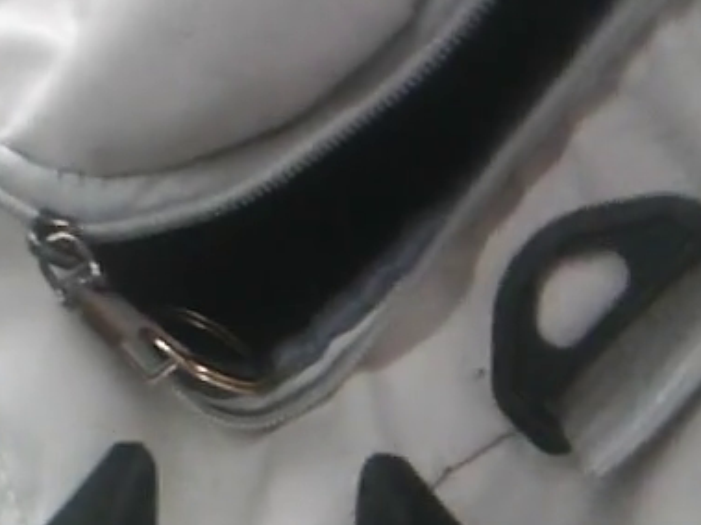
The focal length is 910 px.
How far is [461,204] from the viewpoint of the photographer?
172 mm

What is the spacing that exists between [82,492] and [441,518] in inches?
1.55

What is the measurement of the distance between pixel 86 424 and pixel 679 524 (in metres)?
0.108

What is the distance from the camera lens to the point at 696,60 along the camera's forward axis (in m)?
0.163

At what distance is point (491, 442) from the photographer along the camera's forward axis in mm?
178

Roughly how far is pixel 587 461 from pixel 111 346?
0.290 ft

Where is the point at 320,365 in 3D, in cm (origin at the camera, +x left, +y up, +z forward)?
(0.6, -2.0, 17.3)

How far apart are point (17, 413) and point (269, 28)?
0.093 meters

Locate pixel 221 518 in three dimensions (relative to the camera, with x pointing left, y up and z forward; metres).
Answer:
(0.025, -0.049, 0.172)

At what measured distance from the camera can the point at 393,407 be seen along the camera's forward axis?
0.179 metres

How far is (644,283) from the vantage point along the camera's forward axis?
0.519ft

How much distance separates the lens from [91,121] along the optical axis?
0.520ft

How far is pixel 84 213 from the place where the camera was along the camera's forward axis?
159 millimetres

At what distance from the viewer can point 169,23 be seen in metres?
0.152

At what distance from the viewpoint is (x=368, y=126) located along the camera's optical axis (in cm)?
16.4

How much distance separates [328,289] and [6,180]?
6.4cm

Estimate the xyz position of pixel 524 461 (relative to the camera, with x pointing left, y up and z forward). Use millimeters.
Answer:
(-32, -37, 174)

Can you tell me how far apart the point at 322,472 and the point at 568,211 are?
6.6 centimetres
